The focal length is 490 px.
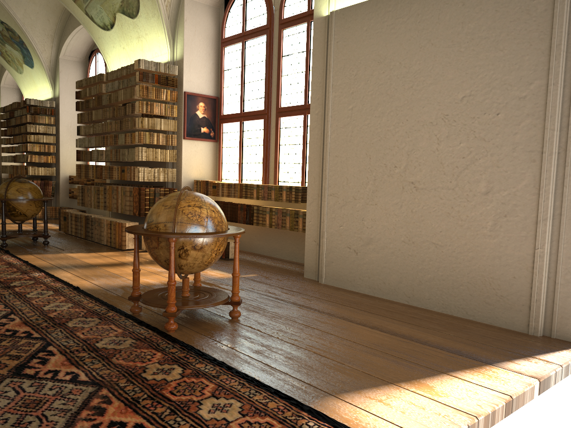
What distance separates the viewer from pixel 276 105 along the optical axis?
9.49 meters

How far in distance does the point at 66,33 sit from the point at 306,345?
14.8 meters

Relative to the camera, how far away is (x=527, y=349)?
15.6 feet

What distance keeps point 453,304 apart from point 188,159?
265 inches

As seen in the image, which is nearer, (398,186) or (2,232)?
(398,186)

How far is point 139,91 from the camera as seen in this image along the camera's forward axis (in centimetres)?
982

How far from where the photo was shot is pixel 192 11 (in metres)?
10.4

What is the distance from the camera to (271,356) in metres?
4.31

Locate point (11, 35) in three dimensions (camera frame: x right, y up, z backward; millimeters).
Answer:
(-8842, 6079, -15982)

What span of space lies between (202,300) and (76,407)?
83.2 inches

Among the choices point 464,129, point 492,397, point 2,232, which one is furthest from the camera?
point 2,232

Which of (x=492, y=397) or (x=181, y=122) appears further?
(x=181, y=122)

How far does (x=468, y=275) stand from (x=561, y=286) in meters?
0.97

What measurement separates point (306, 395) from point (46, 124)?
54.3 feet

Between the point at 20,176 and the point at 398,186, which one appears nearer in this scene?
the point at 398,186

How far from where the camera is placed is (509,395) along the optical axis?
3683 mm

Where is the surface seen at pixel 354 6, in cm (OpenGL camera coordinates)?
(95, 300, -683)

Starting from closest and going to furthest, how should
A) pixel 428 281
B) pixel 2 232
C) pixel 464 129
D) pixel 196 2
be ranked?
pixel 464 129 < pixel 428 281 < pixel 2 232 < pixel 196 2

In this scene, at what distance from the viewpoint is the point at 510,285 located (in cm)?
537

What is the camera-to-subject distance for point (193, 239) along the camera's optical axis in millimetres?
4967

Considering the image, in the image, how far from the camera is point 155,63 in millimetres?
9995

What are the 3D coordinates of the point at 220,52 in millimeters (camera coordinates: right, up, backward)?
(-1437, 3790, -10937)

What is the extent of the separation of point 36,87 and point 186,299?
1540 cm
